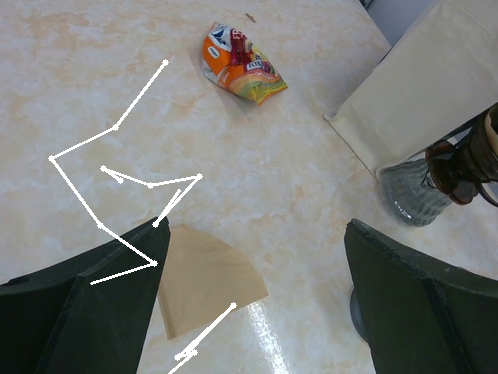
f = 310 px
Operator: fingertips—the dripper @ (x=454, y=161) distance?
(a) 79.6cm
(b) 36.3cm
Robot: b
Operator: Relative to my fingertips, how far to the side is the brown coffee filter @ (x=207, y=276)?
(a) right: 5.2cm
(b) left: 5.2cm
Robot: b
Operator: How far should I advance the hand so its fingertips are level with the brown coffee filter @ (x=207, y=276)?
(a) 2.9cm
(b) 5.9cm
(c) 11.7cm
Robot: b
